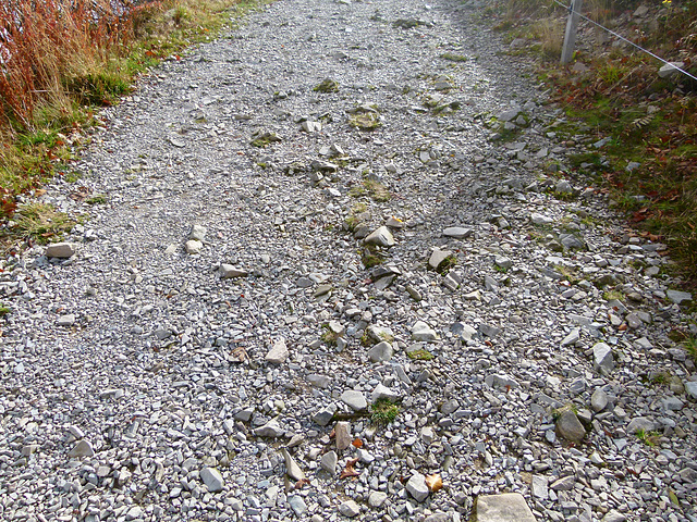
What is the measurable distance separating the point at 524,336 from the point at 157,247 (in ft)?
13.5

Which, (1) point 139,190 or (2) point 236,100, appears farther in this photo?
(2) point 236,100

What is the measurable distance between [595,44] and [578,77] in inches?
46.2

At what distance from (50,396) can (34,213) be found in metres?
2.87

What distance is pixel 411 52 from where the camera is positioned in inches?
393

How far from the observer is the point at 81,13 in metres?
8.47

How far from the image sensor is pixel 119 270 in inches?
200

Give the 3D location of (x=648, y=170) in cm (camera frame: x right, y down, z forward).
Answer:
(347, -105, 529)

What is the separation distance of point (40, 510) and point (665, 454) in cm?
423

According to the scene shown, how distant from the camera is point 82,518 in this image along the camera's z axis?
299 centimetres

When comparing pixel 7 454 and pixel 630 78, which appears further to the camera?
pixel 630 78

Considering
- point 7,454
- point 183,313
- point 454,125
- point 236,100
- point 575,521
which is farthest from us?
point 236,100

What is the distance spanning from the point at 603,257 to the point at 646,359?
1.29m

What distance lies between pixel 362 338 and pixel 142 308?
226 centimetres

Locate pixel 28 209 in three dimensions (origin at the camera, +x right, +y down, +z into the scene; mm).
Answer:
(-3934, -637, 5629)

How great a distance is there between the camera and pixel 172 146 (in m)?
7.21

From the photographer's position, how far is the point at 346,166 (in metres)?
6.54

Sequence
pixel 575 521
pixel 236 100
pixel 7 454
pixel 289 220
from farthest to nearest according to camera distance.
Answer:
pixel 236 100, pixel 289 220, pixel 7 454, pixel 575 521

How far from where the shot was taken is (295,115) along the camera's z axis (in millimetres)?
7895

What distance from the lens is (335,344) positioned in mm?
4176

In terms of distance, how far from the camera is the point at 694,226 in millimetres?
4492

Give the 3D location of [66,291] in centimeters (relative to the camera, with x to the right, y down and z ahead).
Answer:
(-296, 33, 482)
